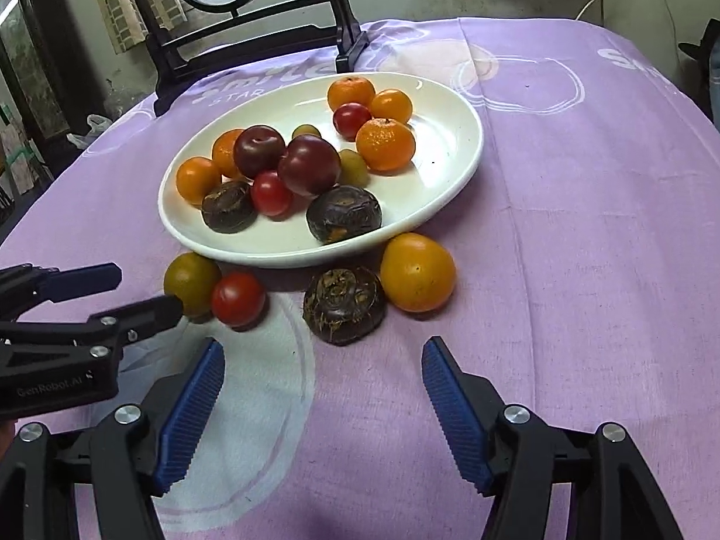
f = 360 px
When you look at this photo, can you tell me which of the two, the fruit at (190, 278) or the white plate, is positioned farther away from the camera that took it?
the white plate

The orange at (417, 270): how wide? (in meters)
about 0.038 m

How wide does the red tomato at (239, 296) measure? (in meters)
about 0.030 m

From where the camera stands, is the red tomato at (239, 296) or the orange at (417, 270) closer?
the orange

